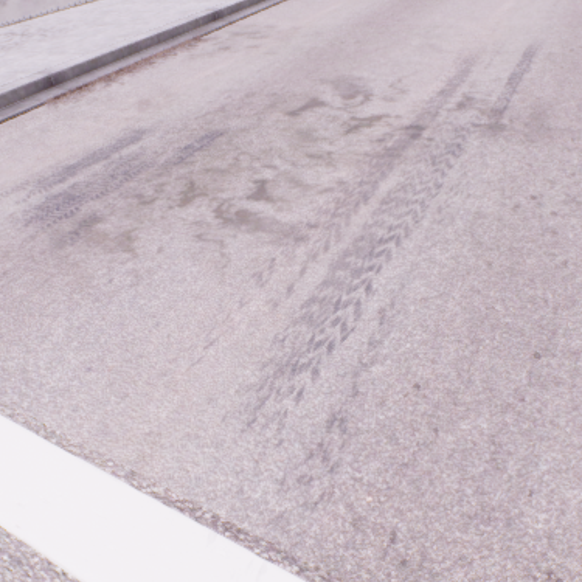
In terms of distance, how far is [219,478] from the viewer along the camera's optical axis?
239 centimetres

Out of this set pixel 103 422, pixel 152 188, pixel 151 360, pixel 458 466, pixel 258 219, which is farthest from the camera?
pixel 152 188

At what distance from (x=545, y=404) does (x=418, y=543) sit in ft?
3.55

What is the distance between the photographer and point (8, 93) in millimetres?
7435

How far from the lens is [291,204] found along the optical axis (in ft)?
15.0

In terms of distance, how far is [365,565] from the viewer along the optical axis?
2.06m

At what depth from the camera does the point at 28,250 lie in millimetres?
4189

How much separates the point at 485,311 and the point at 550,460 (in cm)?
109

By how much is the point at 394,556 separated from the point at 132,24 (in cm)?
1214

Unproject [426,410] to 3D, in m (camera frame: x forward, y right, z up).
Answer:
(2.69, 0.71, -0.64)

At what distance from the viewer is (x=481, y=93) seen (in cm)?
658

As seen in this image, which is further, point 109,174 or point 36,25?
point 36,25

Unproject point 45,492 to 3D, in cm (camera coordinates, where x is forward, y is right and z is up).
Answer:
(235, -123, -101)

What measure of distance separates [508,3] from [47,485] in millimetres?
12171

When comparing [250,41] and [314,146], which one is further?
[250,41]

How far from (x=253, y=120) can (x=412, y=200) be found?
2.81 meters

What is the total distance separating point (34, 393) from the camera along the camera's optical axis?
287 centimetres

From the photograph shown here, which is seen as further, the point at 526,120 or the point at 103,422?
the point at 526,120

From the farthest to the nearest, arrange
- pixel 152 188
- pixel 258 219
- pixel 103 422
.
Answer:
1. pixel 152 188
2. pixel 258 219
3. pixel 103 422

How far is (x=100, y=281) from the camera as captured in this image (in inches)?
148

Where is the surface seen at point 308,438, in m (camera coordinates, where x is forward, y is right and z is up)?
(2.57, 0.08, -0.77)

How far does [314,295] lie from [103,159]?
361 cm

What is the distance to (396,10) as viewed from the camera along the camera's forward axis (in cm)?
1123
